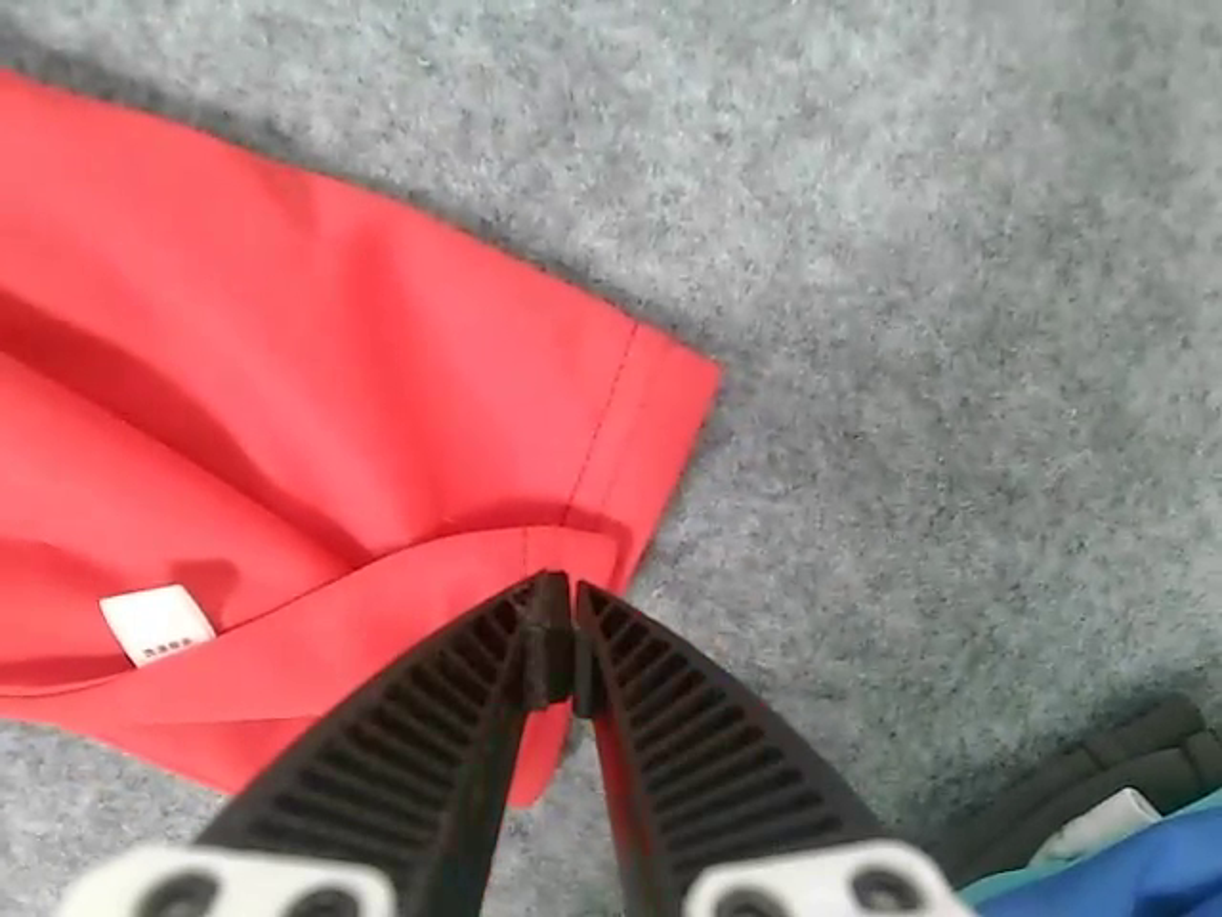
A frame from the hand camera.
Q: Grasp planning: width of the label? Use a full sentence.
A: The label is roughly 1.6 cm across.
Q: From where this photo was taken, how far away is the label? Use a full sentence.
A: The label lies at roughly 16.1 cm from the camera.
Q: Quick one: depth of the red shirt? Use a full sentence.
A: Measured from the camera, the red shirt is 15.5 cm away.
